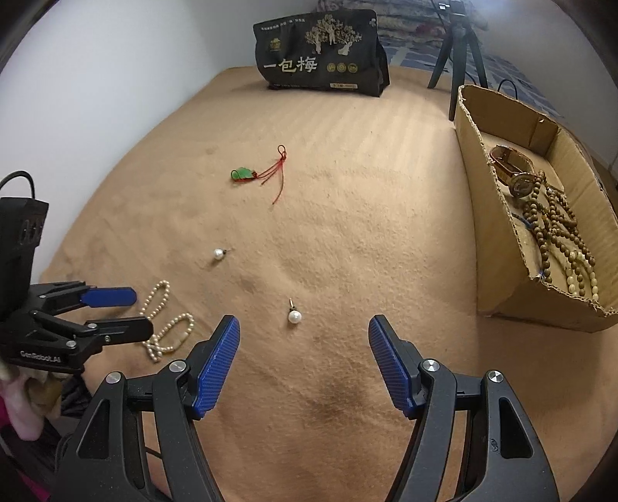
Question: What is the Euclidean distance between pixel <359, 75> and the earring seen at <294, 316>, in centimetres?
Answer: Approx. 35 cm

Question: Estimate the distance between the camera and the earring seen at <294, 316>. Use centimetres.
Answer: Approx. 15 cm

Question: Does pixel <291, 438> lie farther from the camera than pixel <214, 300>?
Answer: No

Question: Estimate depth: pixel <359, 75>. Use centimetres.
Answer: Approx. 28 cm

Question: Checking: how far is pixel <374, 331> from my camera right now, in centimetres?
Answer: Approx. 11 cm

